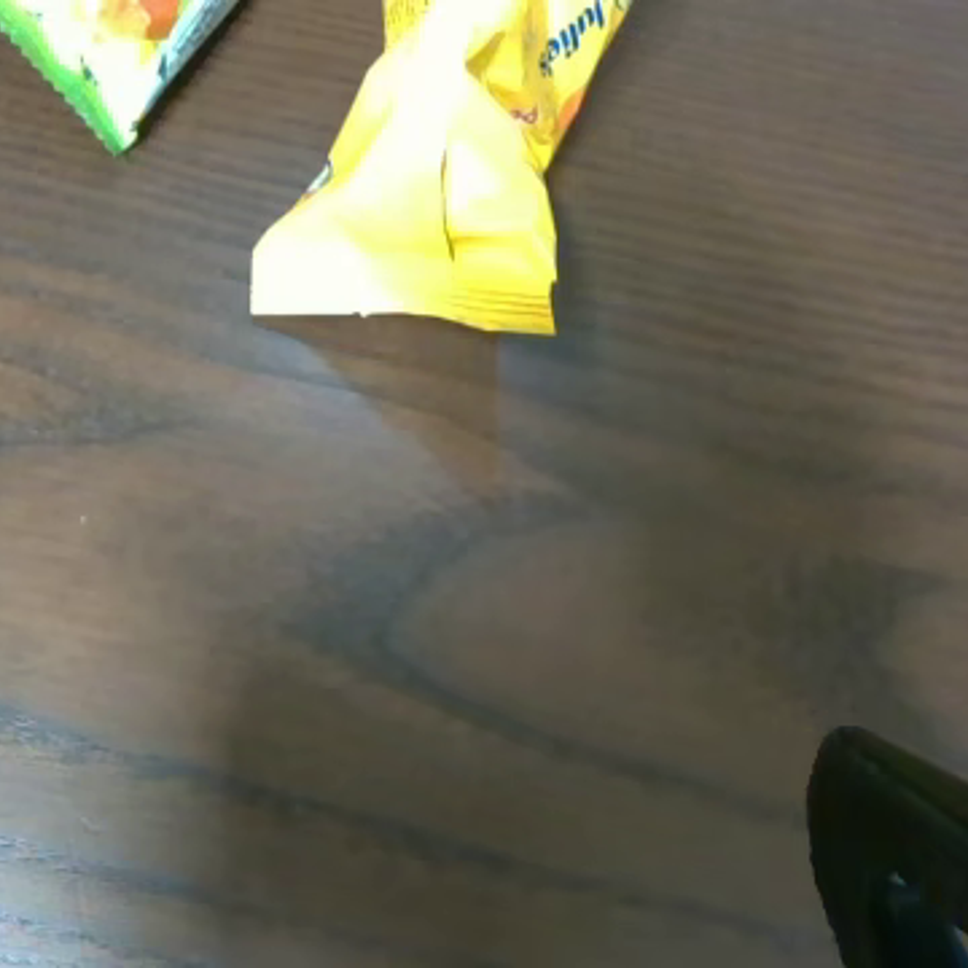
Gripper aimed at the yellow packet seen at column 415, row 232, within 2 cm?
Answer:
Nope.
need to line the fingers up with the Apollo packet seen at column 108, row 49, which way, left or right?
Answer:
left
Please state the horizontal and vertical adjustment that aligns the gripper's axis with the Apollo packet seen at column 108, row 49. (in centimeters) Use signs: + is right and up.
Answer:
-5.6, 7.8
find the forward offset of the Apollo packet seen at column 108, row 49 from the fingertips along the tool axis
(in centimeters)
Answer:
13.0
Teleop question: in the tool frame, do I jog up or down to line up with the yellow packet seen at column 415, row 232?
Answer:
up
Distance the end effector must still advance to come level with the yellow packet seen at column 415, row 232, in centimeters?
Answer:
9.2
